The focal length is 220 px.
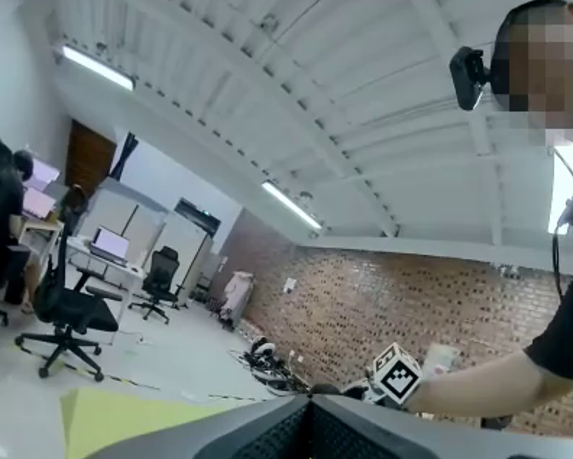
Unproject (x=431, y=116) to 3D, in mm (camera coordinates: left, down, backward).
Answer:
(-1177, -1014, -1608)

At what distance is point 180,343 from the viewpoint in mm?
2500

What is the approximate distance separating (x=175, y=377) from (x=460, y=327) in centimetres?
297.3

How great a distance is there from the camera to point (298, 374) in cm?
291.8

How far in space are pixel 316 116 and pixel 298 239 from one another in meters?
2.906

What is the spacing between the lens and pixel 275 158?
10.775 feet

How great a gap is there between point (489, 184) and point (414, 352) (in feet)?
6.293

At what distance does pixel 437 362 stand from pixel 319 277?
249.7 cm

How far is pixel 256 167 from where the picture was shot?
371.9 cm

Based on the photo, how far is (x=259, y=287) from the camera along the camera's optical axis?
518.4cm

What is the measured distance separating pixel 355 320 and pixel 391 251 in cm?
116.7

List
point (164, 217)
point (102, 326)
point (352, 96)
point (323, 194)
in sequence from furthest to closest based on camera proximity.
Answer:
point (164, 217), point (323, 194), point (352, 96), point (102, 326)

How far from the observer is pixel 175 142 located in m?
3.531

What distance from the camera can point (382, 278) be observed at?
9.475ft

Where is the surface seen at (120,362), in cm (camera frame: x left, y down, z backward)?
(144.3, 102.9, -139.0)

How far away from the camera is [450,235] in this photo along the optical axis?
254.3 centimetres

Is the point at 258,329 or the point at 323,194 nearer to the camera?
the point at 323,194

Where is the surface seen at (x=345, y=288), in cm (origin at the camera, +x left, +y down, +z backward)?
(-93.0, 92.0, -328.7)

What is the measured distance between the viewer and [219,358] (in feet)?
8.602

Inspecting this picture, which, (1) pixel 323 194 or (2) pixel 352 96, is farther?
(1) pixel 323 194

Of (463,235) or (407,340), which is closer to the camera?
(407,340)

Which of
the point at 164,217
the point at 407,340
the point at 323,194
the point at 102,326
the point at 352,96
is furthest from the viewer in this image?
the point at 164,217

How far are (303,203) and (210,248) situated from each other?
94.13 inches
